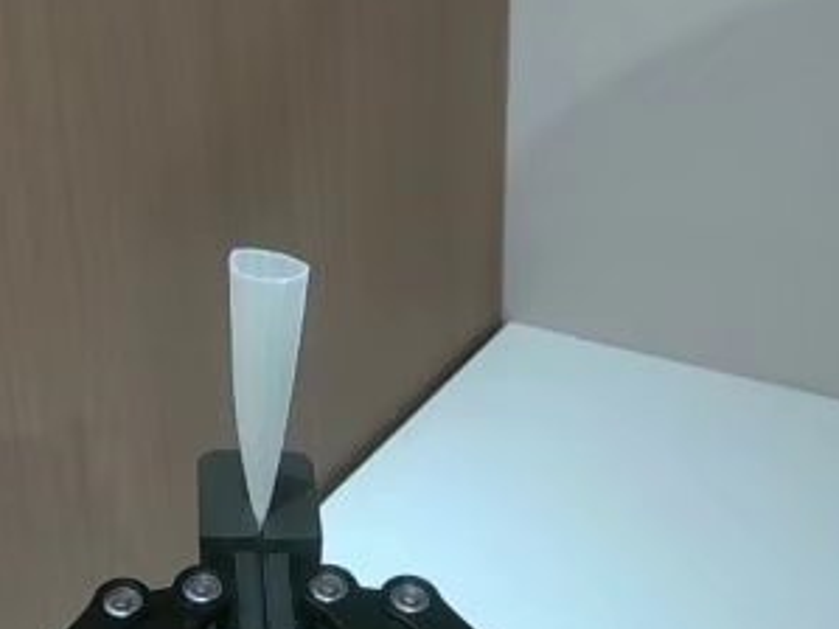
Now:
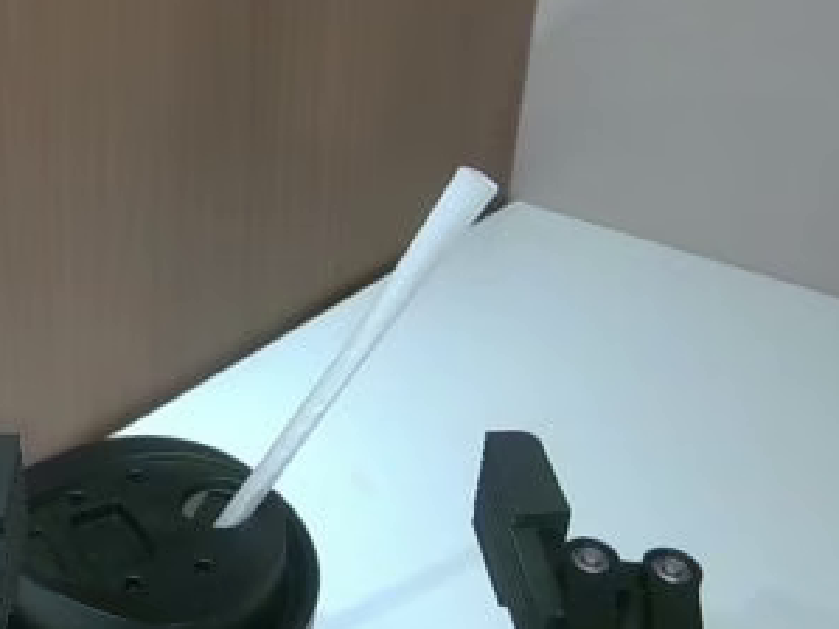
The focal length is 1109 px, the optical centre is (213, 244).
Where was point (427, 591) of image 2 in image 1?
out of view
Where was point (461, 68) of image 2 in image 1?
[435, 211]
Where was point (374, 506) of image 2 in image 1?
out of view
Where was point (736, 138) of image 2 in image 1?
[723, 250]
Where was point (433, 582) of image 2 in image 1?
out of view
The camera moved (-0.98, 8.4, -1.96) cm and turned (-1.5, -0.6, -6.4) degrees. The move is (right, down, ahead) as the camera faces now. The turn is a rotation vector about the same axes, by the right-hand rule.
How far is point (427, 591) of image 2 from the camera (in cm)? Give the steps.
Match in image 1: out of view, so can't triangulate
Estimated depth ≈ 40.6 cm
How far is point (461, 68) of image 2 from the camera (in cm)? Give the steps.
Match in image 1: (435, 211)
Lens distortion: small
Without the rotation = (435, 211) rotated by (1.5, 0.6, 6.4) degrees = (451, 208)
Disparity in y = 208 − 68 = 140 px
Pixels from centre = 208 − 244 = -36 px
Depth = (focal length × move down − pixels from centre × move ahead) ÷ disparity = (1109 × 8.4 − (-36) × (-1.96)) ÷ 140 = (9315.6 − 70.56) ÷ 140 = 9245.04 ÷ 140 = 66.0 cm
